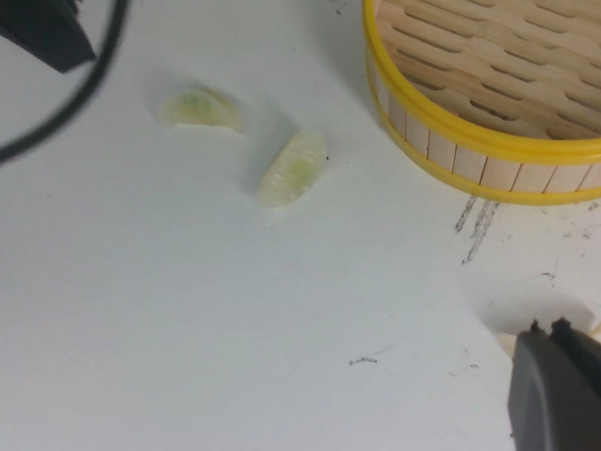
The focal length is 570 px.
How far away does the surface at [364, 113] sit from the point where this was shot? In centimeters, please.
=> 39.6 cm
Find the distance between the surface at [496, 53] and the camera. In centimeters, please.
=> 36.2 cm
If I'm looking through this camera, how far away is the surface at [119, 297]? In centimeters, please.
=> 37.7 cm
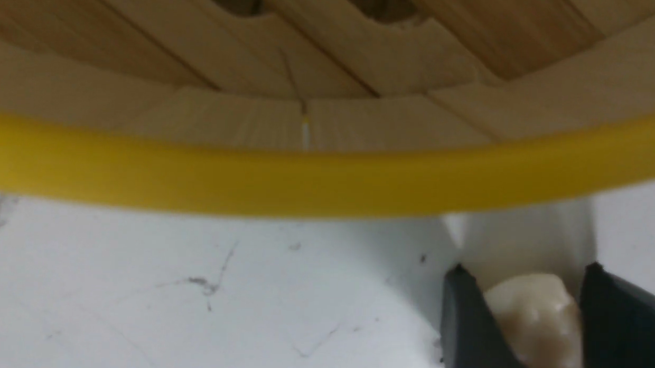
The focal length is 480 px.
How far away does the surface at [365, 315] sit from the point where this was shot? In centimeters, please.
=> 11.9 cm
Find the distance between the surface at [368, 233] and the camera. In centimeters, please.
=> 11.1 cm
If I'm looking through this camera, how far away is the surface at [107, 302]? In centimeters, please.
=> 11.2 cm
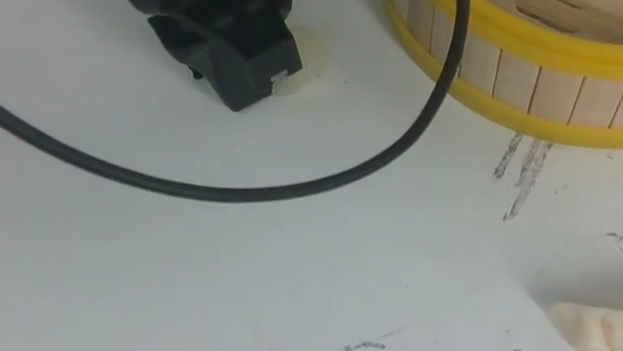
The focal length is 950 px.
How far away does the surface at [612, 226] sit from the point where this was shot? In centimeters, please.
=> 41.0 cm
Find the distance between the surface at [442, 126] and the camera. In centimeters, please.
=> 44.2 cm
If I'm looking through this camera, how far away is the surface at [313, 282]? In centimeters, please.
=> 40.6 cm
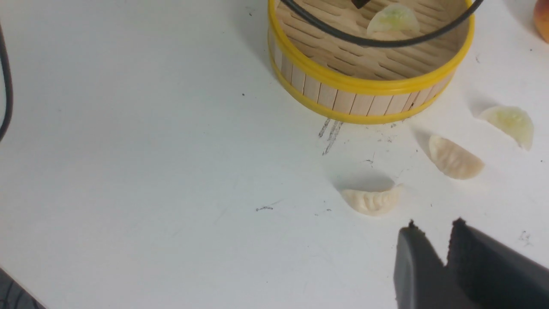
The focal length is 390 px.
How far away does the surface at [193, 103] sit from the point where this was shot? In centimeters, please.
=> 43.6 cm
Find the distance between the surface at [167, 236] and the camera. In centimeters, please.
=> 36.8 cm
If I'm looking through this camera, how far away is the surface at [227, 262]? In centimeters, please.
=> 35.8 cm
